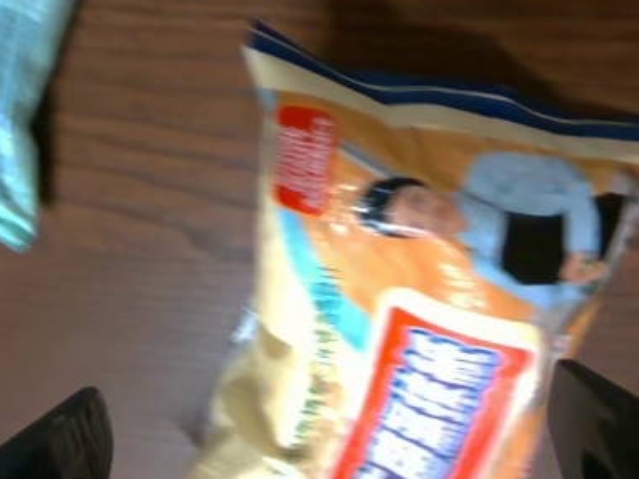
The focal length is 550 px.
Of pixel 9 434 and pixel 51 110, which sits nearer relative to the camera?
pixel 51 110

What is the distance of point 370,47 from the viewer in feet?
0.611

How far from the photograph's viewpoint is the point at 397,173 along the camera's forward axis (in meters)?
0.142

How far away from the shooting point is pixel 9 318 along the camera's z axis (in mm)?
231

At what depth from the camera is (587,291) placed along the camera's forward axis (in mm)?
154

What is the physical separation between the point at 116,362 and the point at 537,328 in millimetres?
167

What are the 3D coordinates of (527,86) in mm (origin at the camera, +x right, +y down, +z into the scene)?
(70, -51, 182)

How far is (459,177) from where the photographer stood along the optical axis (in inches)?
5.76

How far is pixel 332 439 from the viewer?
0.174m

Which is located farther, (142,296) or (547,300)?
(142,296)

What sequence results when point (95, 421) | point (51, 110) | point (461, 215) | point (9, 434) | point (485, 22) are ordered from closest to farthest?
point (95, 421) < point (461, 215) < point (485, 22) < point (51, 110) < point (9, 434)

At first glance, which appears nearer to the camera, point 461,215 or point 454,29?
point 461,215

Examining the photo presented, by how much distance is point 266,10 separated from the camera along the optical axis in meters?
0.188

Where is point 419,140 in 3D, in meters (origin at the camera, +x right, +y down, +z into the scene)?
(0.027, -0.027, 0.148)

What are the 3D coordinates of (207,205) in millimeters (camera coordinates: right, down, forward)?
(-43, -13, 207)

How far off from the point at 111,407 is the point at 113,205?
0.290 ft

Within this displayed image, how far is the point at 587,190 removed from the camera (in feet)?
0.498

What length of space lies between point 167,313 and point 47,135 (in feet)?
0.276

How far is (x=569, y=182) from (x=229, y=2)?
127 millimetres

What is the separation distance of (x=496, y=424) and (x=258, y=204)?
110mm

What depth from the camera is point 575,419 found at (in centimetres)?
9.1

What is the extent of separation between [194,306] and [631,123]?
17.0 cm

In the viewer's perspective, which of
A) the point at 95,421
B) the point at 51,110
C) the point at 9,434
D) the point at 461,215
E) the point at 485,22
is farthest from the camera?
the point at 9,434
